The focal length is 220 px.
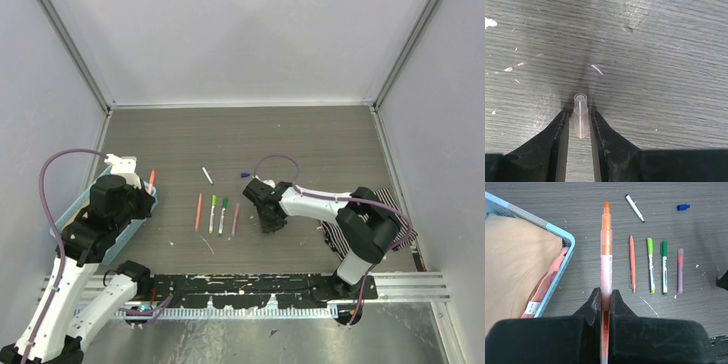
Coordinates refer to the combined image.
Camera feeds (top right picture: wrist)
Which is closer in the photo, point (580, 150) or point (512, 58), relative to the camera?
point (512, 58)

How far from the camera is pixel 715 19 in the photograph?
0.392ft

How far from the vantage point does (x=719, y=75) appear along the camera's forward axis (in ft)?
0.469

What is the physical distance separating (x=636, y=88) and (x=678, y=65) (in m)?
0.028

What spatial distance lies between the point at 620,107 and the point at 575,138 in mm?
44

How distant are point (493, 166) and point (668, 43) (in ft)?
0.369

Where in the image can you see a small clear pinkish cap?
[581, 104]

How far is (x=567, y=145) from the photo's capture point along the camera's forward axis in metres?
0.126

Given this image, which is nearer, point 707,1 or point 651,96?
point 707,1

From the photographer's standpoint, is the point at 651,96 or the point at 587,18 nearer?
the point at 587,18

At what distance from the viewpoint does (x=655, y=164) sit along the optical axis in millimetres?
34

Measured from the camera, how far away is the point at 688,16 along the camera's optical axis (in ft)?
0.381

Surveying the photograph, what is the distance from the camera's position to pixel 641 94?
145 mm

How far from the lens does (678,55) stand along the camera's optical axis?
5.13 inches

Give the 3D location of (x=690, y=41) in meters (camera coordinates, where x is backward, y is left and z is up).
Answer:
(-0.125, -0.046, 0.027)

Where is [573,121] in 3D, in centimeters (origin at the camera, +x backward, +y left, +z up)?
(-15.2, 2.3, -2.2)

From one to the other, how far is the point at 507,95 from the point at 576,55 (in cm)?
5.2

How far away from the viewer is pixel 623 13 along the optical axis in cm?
11.1
